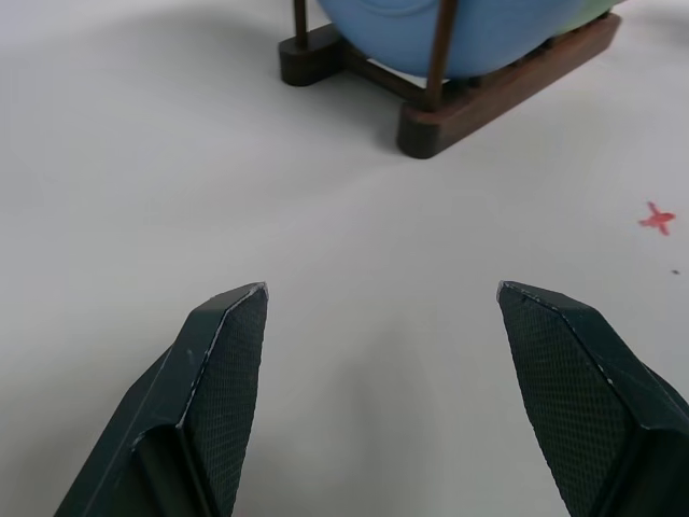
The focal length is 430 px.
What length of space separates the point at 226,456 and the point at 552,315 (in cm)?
6.3

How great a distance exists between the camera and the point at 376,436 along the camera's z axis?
116 mm

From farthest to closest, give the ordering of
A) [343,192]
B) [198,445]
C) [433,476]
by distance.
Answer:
[343,192] > [433,476] > [198,445]

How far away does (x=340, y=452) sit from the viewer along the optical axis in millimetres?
112

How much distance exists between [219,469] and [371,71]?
8.93 inches

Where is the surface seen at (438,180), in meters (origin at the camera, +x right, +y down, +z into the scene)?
(0.044, -0.037, 0.201)

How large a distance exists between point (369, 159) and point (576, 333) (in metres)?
0.153

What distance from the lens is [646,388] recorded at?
0.204 feet

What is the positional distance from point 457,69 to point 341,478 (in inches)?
7.03

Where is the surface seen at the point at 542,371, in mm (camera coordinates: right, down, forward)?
(39, 22, 83)

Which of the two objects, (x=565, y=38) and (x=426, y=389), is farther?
(x=565, y=38)

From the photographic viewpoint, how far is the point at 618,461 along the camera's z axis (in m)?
0.061

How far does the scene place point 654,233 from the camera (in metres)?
0.180

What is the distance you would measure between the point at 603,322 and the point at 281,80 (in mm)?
233

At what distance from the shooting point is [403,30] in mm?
192

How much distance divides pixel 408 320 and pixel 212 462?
0.089 metres

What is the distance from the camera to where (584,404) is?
0.069 metres

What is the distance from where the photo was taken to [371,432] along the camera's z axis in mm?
117

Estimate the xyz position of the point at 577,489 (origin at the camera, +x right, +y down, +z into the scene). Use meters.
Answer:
(0.039, 0.039, 0.071)

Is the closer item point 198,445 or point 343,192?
point 198,445

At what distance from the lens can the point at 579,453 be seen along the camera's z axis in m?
0.070

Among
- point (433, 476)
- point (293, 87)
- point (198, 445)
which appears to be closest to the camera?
point (198, 445)

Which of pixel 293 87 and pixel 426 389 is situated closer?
pixel 426 389
